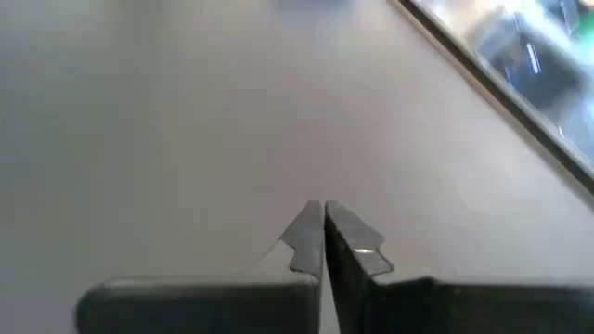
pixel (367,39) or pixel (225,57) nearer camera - pixel (225,57)
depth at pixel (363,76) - 35.7cm
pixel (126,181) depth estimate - 18.5cm
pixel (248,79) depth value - 28.0cm
